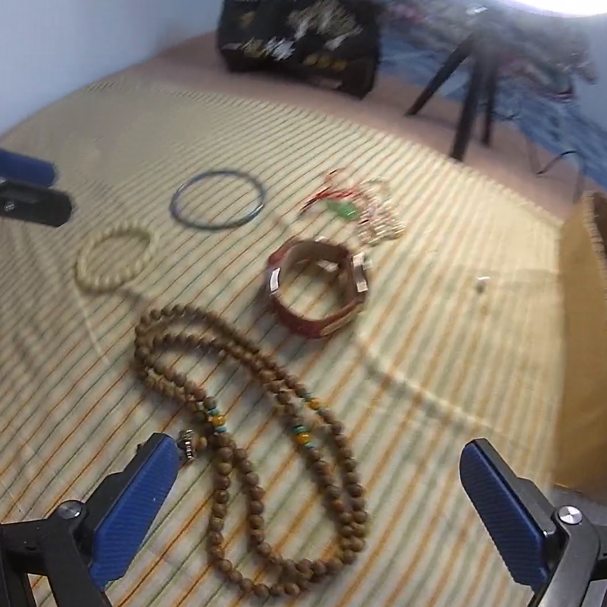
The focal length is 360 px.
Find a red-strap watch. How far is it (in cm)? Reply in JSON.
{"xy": [295, 251], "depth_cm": 20.4}
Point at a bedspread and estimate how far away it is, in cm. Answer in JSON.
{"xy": [23, 399], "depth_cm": 14.9}
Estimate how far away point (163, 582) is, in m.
0.118
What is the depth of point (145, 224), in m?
0.221
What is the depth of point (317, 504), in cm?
14.7
